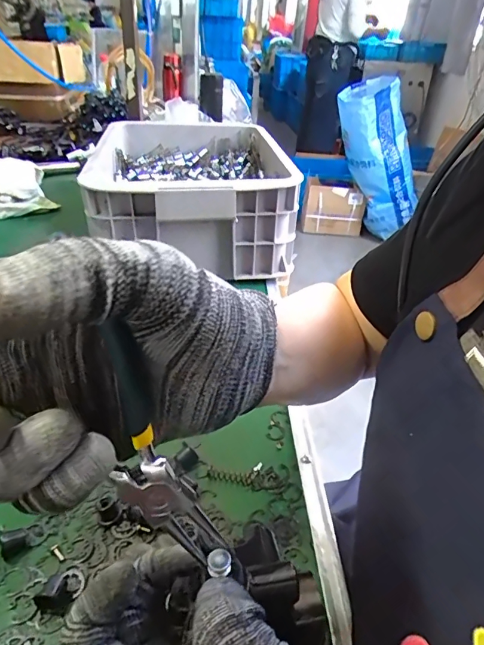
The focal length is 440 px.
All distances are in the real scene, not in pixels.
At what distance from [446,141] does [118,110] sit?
146.3cm

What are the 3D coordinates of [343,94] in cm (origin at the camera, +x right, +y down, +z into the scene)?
(37.5, -84.7, 164.6)

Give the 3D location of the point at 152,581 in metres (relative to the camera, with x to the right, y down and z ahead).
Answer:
(-0.043, 0.123, 0.210)

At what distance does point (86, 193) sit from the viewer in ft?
1.760

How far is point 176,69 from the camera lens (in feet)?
4.114

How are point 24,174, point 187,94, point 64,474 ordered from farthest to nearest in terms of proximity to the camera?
point 187,94, point 24,174, point 64,474

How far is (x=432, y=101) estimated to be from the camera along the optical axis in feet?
6.199

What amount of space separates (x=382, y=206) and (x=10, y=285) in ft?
6.741

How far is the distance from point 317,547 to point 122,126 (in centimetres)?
70.0

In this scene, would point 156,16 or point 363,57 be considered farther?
point 363,57

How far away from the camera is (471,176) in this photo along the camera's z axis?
23.7cm

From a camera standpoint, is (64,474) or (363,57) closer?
(64,474)

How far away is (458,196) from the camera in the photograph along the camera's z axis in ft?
0.791

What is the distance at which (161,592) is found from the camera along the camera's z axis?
21.0cm

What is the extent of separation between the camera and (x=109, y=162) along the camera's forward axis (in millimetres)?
714

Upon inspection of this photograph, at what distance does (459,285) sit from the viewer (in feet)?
0.762

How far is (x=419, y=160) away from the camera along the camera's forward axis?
2031 millimetres

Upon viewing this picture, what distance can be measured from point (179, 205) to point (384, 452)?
0.405 metres

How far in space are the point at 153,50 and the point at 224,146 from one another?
57.4cm

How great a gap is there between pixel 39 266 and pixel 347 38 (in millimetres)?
1899

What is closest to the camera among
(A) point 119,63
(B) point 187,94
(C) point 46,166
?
(C) point 46,166

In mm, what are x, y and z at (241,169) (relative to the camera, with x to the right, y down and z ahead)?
(-1, -258, 749)
